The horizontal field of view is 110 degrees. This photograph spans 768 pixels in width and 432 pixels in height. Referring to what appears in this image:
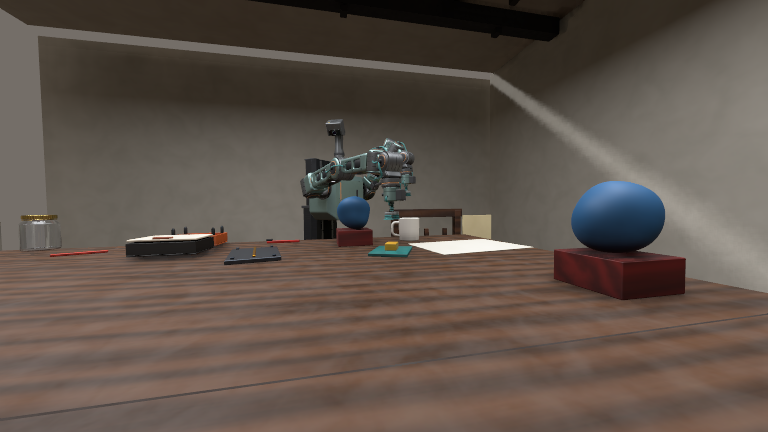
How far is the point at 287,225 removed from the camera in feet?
15.784

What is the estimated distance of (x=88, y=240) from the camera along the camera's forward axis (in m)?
4.201

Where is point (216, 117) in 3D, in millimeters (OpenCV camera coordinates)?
(-2765, -1626, 4520)

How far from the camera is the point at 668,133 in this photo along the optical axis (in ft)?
8.569

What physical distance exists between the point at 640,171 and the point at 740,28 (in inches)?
48.60

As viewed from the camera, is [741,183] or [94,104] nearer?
[741,183]

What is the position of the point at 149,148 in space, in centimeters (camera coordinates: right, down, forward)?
(-371.0, -106.8, 433.3)

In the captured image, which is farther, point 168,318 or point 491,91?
point 491,91

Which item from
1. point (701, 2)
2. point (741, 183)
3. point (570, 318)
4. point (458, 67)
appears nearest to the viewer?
point (570, 318)

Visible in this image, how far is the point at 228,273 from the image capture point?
24.50 inches

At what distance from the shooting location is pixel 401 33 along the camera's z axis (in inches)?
158.74

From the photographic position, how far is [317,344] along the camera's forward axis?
0.972ft

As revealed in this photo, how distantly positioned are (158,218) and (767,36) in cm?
700.2

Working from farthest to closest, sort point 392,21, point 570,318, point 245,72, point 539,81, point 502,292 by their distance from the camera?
point 245,72, point 539,81, point 392,21, point 502,292, point 570,318

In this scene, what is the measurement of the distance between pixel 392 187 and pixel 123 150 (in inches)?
211.62

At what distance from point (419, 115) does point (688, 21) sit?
3.477 m

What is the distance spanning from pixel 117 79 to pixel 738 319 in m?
6.376

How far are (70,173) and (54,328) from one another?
578.9 centimetres

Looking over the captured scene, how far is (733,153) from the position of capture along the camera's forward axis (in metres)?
2.200

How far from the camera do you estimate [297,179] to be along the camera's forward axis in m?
4.822

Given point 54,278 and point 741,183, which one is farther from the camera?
point 741,183

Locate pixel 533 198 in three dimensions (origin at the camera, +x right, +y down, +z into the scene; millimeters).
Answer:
(2355, -276, 4313)

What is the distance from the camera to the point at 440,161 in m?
5.380
